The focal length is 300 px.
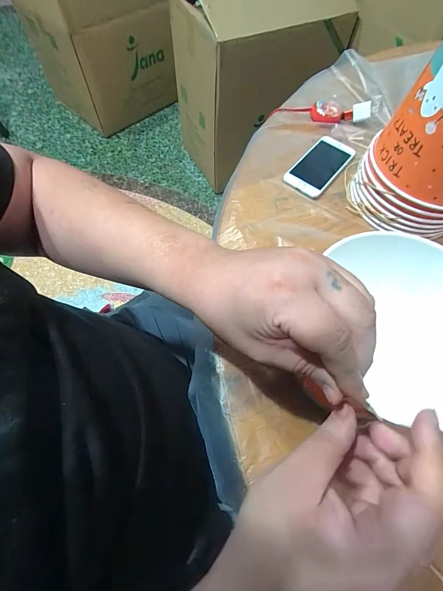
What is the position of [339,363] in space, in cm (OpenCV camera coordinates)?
(6.9, 4.0, 16.8)

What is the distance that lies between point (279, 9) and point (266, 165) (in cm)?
103.4

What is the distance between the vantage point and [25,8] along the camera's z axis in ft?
4.305

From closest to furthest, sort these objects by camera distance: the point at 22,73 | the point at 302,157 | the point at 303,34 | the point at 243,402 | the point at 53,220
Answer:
the point at 53,220 < the point at 243,402 < the point at 302,157 < the point at 303,34 < the point at 22,73

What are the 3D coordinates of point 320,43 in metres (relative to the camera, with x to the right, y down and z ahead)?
(0.328, -0.820, 0.975)

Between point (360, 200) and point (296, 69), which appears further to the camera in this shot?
point (296, 69)

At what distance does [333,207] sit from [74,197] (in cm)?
34.9

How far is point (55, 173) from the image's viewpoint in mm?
310

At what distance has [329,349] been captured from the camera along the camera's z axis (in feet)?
0.539

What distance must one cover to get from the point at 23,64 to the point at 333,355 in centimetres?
255.1

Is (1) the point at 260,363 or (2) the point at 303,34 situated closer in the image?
(1) the point at 260,363

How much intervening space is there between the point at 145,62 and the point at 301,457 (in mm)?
1885

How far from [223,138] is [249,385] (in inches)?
51.35

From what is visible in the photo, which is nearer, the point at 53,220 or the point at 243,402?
the point at 53,220

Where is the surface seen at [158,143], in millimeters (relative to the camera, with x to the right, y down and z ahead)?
(-335, -819, 1641)

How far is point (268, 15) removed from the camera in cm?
109.6

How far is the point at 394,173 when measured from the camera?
36.7cm

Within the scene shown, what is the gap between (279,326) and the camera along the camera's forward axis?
173 mm

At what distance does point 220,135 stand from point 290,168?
1.010 metres

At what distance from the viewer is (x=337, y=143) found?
0.499 meters

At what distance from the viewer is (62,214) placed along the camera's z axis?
0.952 ft

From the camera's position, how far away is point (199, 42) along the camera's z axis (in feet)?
3.400

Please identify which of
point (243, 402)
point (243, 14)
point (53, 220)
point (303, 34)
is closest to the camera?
point (53, 220)
